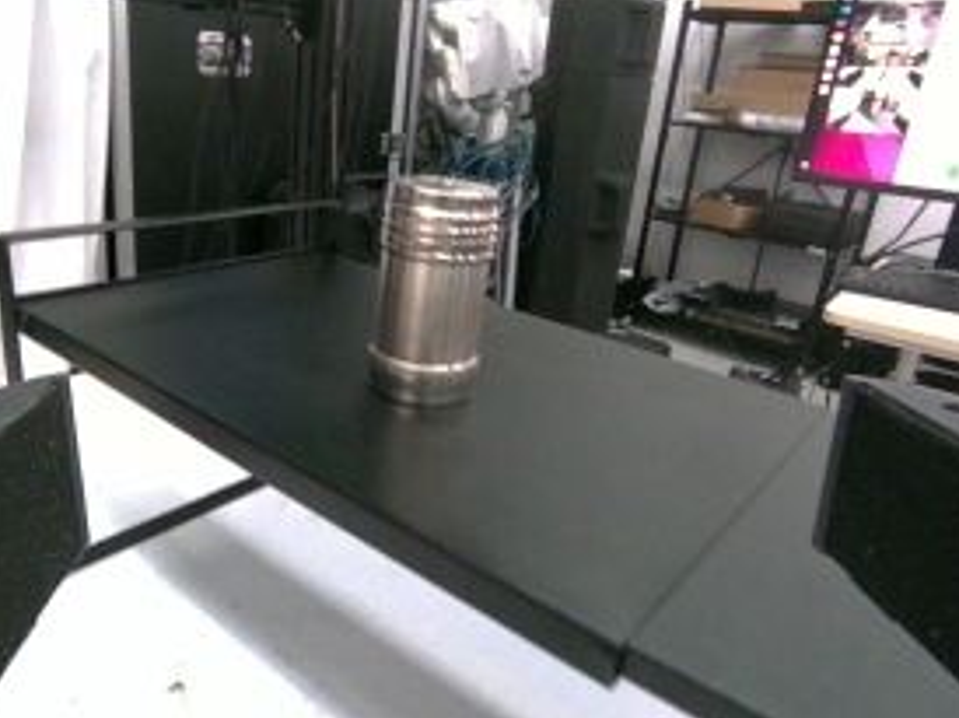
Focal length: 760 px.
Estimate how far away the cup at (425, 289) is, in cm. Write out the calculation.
Physical span ≈ 3.8 cm
Edges: (379, 285), (483, 296)
Span in the image = √((483 − 379)² + (296 − 285)²) = 105 px
Depth = focal length × physical span / span in the image = 760 × 3.8 / 105 = 27.5 cm
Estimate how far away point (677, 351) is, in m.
2.864
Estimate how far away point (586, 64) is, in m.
2.268
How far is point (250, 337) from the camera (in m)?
0.337
